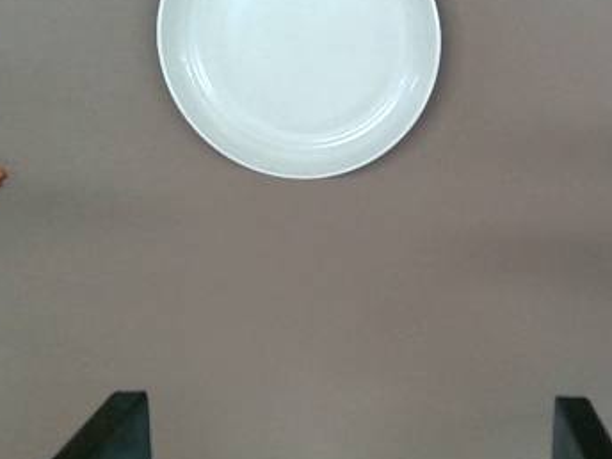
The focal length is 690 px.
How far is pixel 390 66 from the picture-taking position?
1.615 feet

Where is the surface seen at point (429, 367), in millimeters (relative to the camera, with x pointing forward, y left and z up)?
(590, -106, -117)

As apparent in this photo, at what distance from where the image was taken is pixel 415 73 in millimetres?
483

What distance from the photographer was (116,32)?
51.7cm

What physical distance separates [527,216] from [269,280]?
0.215 meters

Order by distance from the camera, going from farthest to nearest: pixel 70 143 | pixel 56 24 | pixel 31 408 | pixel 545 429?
pixel 31 408, pixel 545 429, pixel 70 143, pixel 56 24

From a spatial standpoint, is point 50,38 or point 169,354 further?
point 169,354

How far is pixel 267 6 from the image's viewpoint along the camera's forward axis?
490mm

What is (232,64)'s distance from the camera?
20.00 inches

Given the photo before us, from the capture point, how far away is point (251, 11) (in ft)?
1.614

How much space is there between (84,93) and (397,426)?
0.378 metres

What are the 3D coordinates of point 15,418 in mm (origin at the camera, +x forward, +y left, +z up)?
(659, 251, -164)

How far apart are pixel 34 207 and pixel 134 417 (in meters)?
0.466

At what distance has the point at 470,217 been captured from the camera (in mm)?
535

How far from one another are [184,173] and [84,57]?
0.112 metres

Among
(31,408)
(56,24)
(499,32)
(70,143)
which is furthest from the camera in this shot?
(31,408)

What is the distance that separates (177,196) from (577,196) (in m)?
0.315

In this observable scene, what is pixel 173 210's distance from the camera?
22.27 inches

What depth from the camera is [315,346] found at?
0.595 meters

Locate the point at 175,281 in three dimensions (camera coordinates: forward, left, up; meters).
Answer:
(0.589, 0.105, -0.042)

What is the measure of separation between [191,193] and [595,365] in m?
0.365

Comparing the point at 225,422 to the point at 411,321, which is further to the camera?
the point at 225,422
